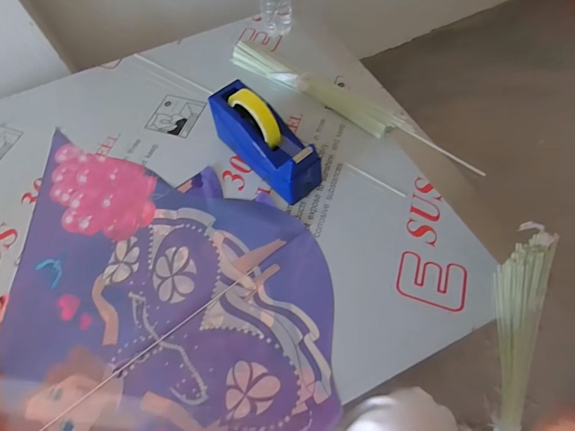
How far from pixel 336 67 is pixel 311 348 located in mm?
558

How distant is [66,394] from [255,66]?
0.634 metres

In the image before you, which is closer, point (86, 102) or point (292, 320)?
point (292, 320)

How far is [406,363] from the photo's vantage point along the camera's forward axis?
0.455m

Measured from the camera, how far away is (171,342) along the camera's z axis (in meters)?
0.461

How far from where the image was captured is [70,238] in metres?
0.545

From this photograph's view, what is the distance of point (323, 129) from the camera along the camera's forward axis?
63.8 centimetres

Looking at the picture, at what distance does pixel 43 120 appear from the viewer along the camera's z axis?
663mm

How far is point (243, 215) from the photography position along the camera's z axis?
55.1cm

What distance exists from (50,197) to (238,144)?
338 millimetres

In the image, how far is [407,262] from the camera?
1.644 feet

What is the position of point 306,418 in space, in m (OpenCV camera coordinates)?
(0.023, 0.245, 0.411)

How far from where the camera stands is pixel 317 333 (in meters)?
0.457

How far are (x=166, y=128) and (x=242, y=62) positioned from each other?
0.709 ft

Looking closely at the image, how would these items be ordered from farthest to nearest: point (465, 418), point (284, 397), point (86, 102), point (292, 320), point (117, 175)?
point (465, 418), point (86, 102), point (117, 175), point (292, 320), point (284, 397)

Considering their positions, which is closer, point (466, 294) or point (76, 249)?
point (466, 294)

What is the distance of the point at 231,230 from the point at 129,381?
0.795 ft

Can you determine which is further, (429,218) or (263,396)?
(429,218)

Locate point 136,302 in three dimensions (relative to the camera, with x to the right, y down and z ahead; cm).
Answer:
(-21.6, 12.5, 49.0)

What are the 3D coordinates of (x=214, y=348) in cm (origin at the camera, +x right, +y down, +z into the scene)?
(-9.8, 17.8, 45.6)

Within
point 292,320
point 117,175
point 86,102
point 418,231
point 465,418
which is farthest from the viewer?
point 465,418

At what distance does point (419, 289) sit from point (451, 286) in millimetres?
46

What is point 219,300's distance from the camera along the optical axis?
48.3 cm
